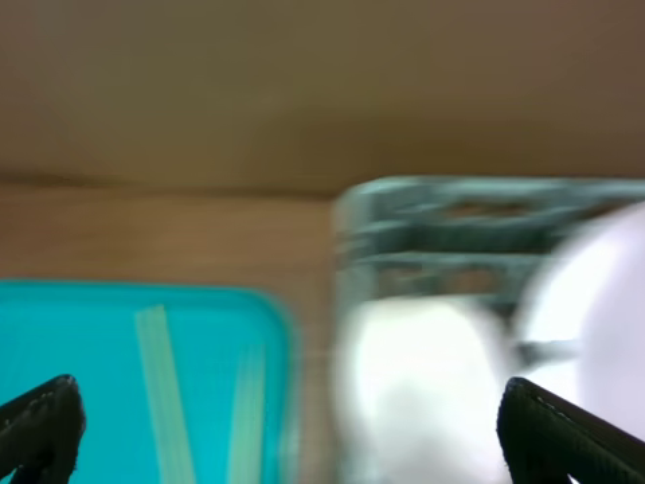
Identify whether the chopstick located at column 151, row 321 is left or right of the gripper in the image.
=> Left.
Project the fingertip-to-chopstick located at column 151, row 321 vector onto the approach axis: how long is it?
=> 23.0 cm.
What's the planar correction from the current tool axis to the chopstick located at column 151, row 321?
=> Left by 11.7 cm; down by 14.2 cm.
